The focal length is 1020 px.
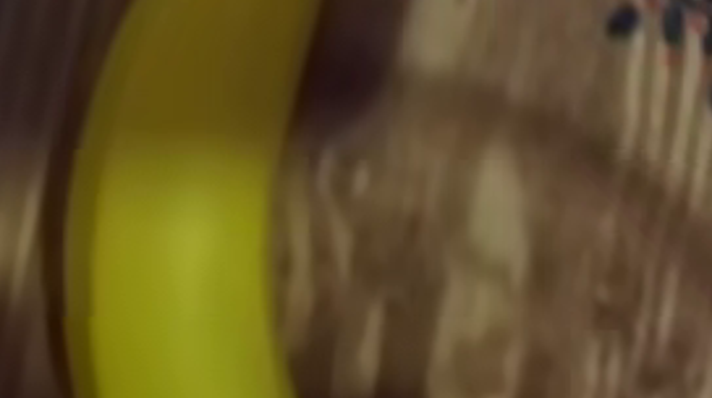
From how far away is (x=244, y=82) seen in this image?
0.18 meters

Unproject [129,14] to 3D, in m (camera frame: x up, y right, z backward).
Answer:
(0.033, -0.040, -0.176)

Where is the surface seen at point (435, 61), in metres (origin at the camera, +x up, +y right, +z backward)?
(0.027, 0.016, -0.198)

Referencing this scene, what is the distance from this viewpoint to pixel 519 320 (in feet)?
0.67

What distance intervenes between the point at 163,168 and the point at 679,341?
11.4 cm

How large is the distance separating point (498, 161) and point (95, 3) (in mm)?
84

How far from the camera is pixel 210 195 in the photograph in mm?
172

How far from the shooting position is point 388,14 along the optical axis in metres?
0.20

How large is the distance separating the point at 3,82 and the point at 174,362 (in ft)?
0.21

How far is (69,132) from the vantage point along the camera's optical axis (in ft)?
0.61

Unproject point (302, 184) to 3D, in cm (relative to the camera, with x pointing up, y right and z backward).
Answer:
(0.3, -1.0, -19.5)

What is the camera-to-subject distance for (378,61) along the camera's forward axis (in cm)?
19.6

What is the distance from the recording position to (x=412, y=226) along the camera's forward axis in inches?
7.85

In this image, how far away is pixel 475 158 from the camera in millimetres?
201

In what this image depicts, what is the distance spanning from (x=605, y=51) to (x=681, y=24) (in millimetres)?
19

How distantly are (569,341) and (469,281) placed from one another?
0.03 m

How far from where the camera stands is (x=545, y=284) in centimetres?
20.4

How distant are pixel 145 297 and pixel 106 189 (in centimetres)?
2.0
